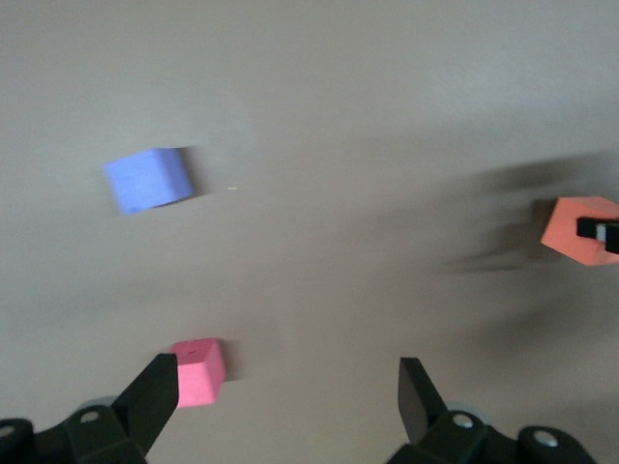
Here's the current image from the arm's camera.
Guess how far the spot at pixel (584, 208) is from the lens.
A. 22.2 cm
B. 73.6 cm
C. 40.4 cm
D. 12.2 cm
C
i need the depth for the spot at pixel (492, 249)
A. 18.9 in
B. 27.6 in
A
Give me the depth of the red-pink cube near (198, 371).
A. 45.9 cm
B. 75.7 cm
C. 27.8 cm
A
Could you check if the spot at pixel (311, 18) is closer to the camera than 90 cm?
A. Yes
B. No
A
